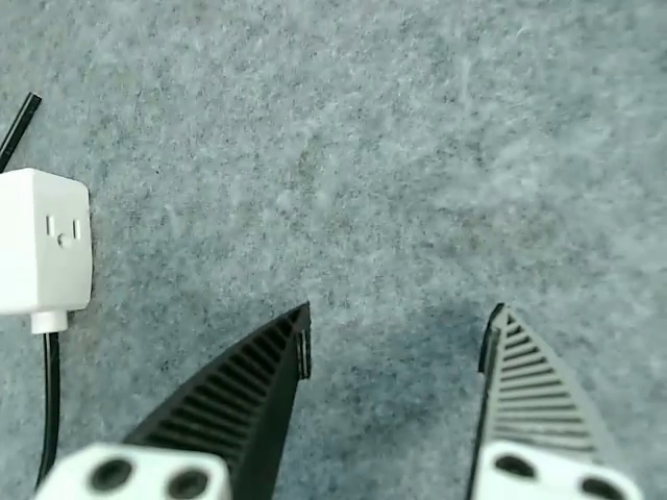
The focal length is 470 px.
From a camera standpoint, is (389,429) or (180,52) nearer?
(389,429)

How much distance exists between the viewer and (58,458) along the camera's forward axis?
0.174 metres

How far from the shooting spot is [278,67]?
0.159 meters

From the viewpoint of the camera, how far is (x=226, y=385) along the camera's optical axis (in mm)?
96

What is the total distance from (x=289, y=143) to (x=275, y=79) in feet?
0.076

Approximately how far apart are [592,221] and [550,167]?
18mm

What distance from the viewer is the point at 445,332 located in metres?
0.133

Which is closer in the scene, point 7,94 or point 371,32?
point 371,32

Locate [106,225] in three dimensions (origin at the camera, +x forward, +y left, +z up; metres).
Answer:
(0.177, 0.085, 0.009)

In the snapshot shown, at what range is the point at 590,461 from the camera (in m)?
0.075

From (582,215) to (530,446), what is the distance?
0.232 feet

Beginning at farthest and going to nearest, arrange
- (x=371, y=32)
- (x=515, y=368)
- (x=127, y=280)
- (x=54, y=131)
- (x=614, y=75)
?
(x=54, y=131) > (x=127, y=280) > (x=371, y=32) > (x=614, y=75) > (x=515, y=368)

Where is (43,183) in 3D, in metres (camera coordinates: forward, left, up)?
(0.162, 0.099, 0.023)

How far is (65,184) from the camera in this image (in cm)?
17.1

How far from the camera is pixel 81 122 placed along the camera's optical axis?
0.614 ft

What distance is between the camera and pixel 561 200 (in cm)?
12.6

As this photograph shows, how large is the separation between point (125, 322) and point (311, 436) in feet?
0.259

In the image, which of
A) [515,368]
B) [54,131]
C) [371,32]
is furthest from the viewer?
[54,131]

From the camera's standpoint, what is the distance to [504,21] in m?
0.136

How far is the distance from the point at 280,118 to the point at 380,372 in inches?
3.44

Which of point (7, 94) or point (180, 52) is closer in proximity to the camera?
point (180, 52)

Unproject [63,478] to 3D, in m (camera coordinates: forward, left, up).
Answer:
(0.070, 0.041, -0.034)
